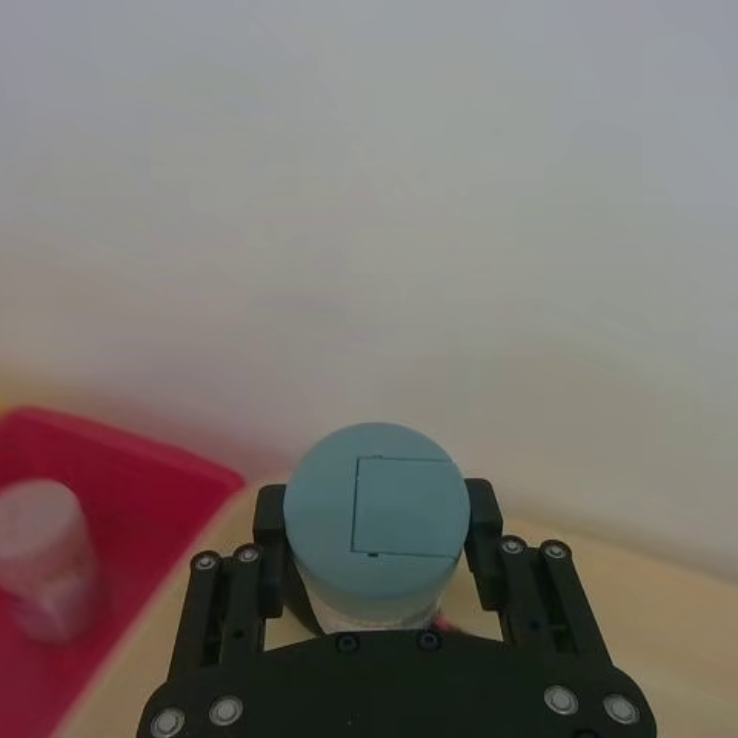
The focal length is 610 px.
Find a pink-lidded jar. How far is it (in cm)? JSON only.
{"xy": [28, 531], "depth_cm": 30.0}
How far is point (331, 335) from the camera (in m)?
0.347
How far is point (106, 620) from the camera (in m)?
0.349
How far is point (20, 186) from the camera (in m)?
0.369
